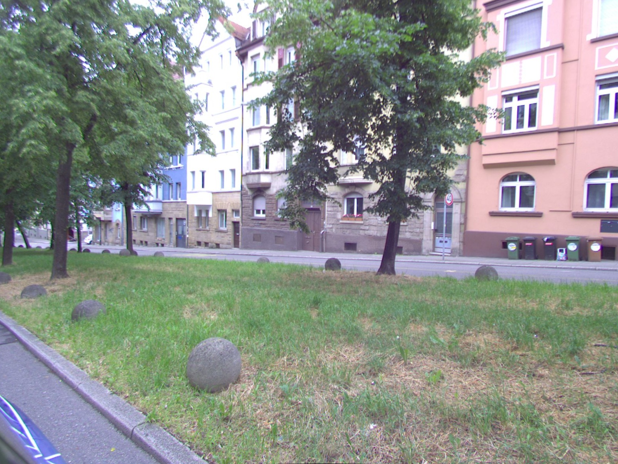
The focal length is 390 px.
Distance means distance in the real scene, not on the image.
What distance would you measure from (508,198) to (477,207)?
4.36ft

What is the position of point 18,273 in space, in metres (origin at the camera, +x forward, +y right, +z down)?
(14.18, -10.29, 1.41)

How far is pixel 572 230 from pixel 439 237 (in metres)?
5.78

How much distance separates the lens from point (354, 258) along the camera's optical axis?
20.0m

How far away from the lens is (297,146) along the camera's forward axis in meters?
8.83

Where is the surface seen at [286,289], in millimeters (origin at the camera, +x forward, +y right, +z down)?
(7609, -431, 1092)

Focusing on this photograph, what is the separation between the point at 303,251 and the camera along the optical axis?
26.0 metres

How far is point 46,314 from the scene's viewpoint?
6.57 m

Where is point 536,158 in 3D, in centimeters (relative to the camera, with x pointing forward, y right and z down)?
(1541, 936, -292)

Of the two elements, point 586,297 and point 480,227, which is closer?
point 586,297

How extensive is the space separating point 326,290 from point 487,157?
503 inches

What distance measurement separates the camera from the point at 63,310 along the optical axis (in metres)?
6.98

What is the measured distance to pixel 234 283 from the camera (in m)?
8.22

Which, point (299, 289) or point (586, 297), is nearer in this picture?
point (586, 297)

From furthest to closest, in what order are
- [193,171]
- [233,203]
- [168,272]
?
1. [193,171]
2. [233,203]
3. [168,272]

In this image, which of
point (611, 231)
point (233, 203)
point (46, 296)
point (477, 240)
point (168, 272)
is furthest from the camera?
point (233, 203)

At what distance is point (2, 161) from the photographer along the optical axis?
12880 millimetres

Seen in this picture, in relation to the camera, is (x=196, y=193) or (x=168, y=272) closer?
(x=168, y=272)

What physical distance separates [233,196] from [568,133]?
2314 cm

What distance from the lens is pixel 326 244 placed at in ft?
78.4

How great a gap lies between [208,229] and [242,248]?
5321 mm

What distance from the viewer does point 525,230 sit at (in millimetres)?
15911

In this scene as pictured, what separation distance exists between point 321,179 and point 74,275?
801cm
